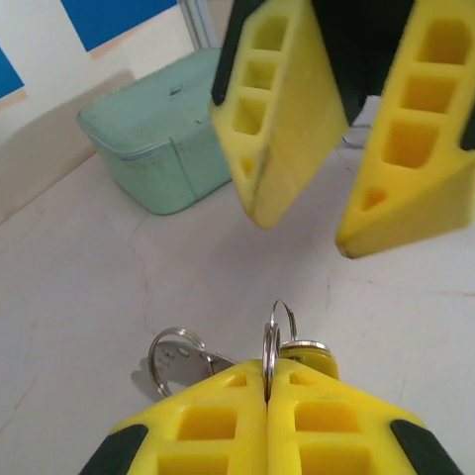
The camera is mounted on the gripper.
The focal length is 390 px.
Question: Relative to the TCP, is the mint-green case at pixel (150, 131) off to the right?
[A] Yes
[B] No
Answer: B

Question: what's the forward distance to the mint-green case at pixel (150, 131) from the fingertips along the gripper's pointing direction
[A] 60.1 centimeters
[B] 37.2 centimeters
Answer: B

